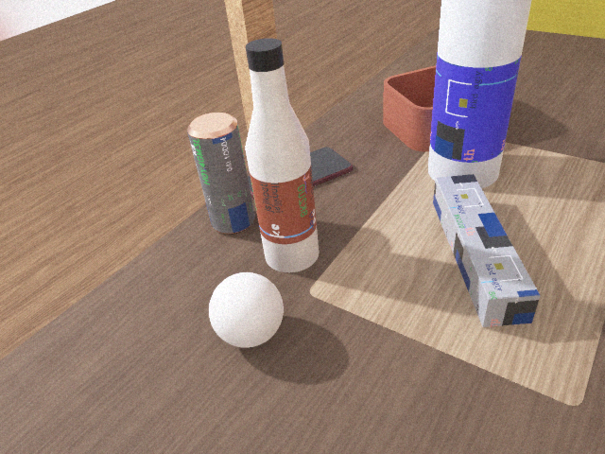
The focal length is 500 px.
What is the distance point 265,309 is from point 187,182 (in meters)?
1.957

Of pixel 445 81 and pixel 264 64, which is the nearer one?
pixel 264 64

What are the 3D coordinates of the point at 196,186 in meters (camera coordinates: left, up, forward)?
(0.478, 0.181, 2.263)

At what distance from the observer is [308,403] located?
1.355 ft

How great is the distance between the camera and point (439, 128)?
59.3cm

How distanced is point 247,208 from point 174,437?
0.862 feet

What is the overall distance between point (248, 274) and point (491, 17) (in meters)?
0.341

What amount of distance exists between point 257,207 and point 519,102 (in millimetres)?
506

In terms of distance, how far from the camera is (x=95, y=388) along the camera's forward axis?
44.3 cm

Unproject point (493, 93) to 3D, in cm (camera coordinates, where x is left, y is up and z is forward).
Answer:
(-20.5, 14.3, 53.9)

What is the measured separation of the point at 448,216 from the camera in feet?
1.762

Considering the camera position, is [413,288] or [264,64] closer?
[264,64]

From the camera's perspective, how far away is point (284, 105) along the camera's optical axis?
0.434 m

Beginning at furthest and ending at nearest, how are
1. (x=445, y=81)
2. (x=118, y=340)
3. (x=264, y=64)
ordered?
1. (x=445, y=81)
2. (x=118, y=340)
3. (x=264, y=64)

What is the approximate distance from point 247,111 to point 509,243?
70.91 inches

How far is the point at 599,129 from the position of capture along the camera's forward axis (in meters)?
0.701

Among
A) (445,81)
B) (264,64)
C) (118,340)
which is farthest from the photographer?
(445,81)

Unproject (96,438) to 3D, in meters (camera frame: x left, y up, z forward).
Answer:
(0.166, -0.170, 0.405)

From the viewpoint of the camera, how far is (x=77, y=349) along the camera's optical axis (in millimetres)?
478

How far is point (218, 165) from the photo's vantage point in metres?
0.529

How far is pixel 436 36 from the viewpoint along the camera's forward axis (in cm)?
103.5

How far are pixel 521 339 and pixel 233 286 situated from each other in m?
0.256

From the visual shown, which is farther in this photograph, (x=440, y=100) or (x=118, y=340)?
(x=440, y=100)
